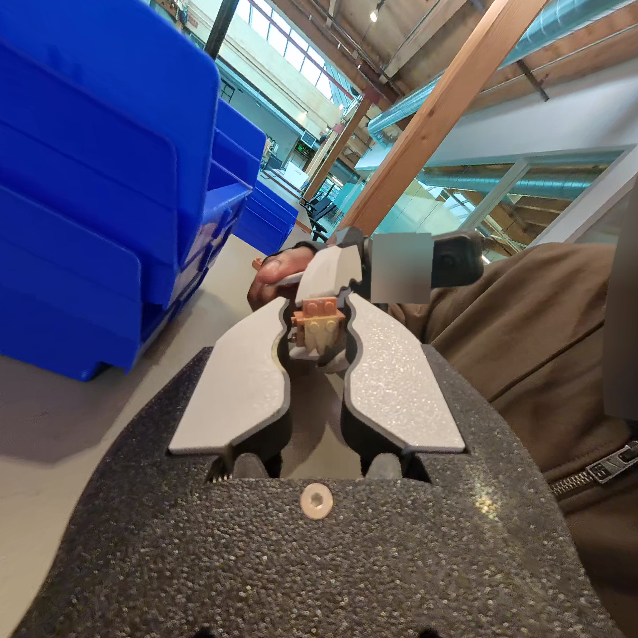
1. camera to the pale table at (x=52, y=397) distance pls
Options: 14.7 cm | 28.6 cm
14.7 cm
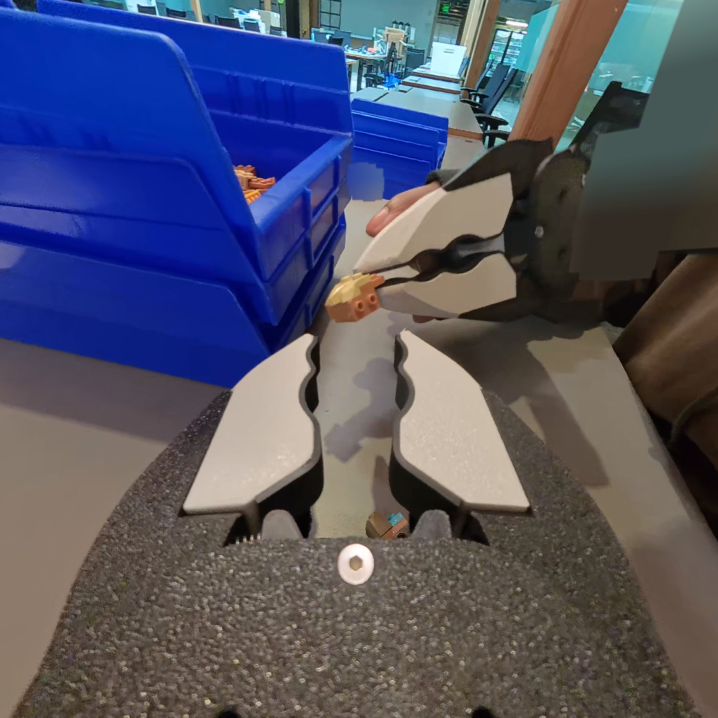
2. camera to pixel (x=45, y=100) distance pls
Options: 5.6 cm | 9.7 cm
9.7 cm
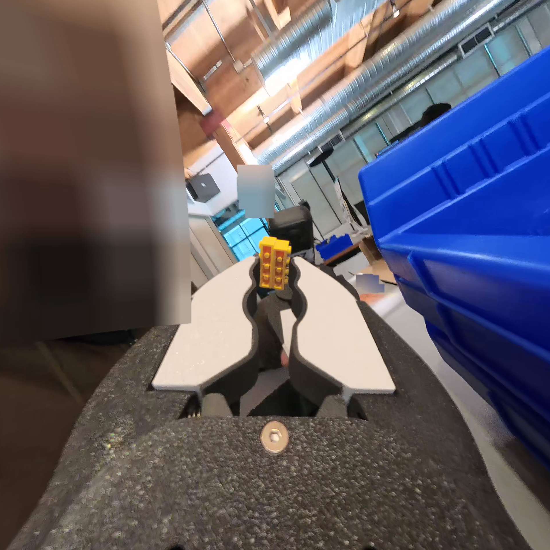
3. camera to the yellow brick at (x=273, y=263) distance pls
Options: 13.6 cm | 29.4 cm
13.6 cm
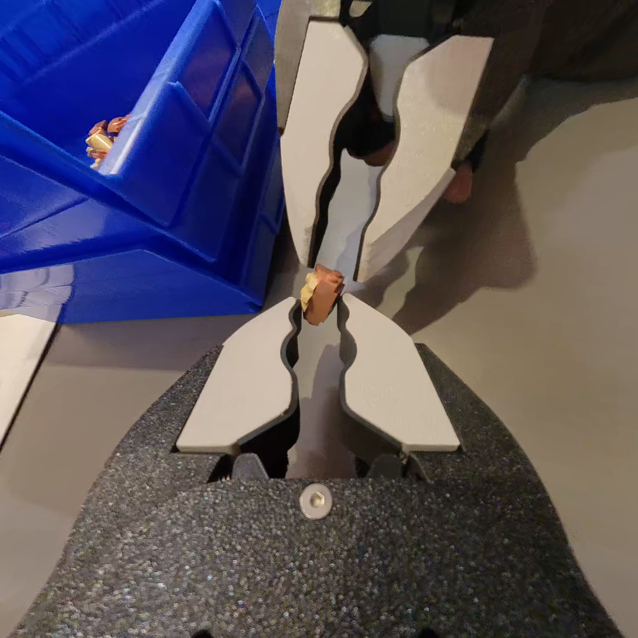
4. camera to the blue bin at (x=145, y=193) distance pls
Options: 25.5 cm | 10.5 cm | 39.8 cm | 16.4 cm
10.5 cm
